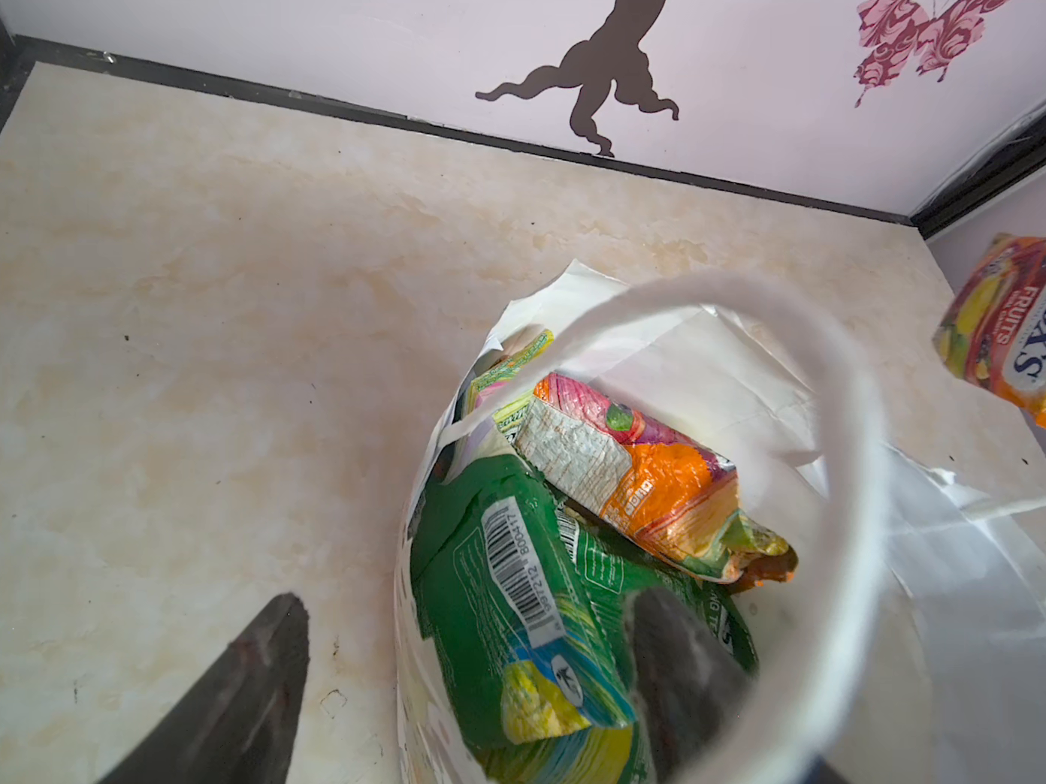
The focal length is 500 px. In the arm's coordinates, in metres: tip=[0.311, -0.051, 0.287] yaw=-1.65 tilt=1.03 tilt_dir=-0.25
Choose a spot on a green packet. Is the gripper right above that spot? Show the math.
Green packet: pixel (503, 592)
Spot straight below the gripper: (354, 652)
Offset right in the image ≈ 0.026 m
Offset up in the image ≈ 0.011 m
Image right, in the arm's axes = (cos(yaw), sin(yaw)) = (cos(-1.65), sin(-1.65)) = (-0.079, -0.997)
Image up, in the arm's axes = (-sin(yaw), cos(yaw)) = (0.997, -0.079)
Move = offset right · image right + offset up · image up = 0.026 · (-0.079, -0.997) + 0.011 · (0.997, -0.079) = (0.009, -0.027) m
New position = tip + move = (0.311, -0.051) + (0.009, -0.027) = (0.320, -0.078) m
Length of the move = √(0.009² + (-0.027)²) = 0.028 m
Lined up (within 0.02 m)? 0.028 ≥ 0.02, so no
